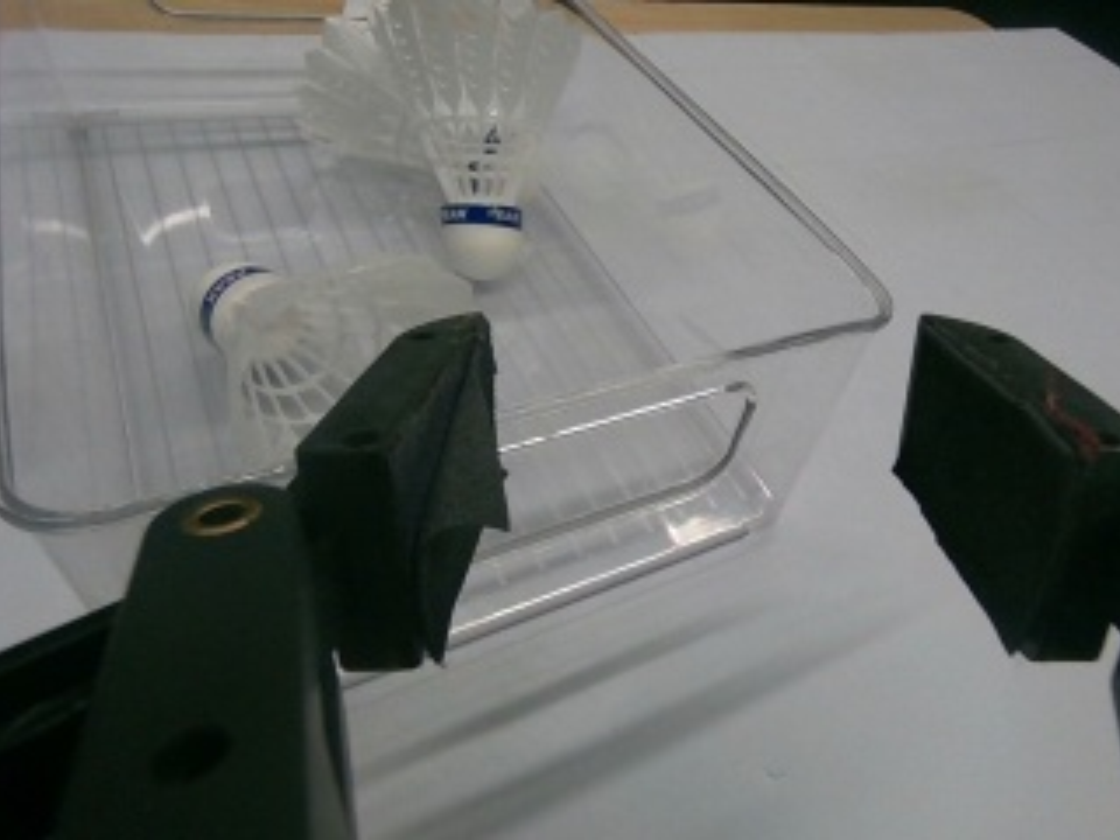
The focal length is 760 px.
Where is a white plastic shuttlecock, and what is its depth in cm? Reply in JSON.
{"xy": [460, 61], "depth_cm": 24.1}
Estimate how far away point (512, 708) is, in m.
0.17
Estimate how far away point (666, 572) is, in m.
0.20
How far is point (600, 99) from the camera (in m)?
0.25
